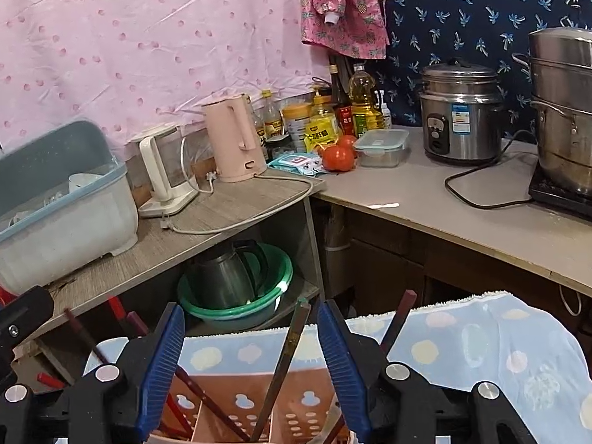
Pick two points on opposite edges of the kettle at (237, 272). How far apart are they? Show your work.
Real size: about 23.9 cm
Edge pixels: (189, 286), (267, 264)
Size in pixels = sqrt((267 - 189)^2 + (286 - 264)^2) = 81 px
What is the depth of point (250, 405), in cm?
26.4
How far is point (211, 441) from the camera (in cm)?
25.1
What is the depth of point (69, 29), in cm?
65.8
